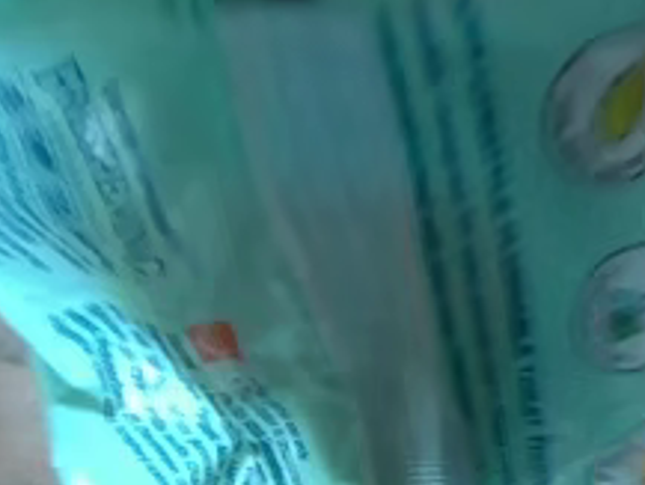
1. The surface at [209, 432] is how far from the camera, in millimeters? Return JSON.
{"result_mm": 120}
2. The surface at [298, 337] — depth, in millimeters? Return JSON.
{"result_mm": 114}
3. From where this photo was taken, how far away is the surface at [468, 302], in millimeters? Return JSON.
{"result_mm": 112}
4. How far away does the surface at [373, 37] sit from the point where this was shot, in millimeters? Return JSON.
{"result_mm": 101}
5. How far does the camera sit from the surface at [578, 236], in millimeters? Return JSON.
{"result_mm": 110}
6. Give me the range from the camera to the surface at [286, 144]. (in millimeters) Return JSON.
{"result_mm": 106}
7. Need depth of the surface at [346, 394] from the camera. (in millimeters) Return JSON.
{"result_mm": 114}
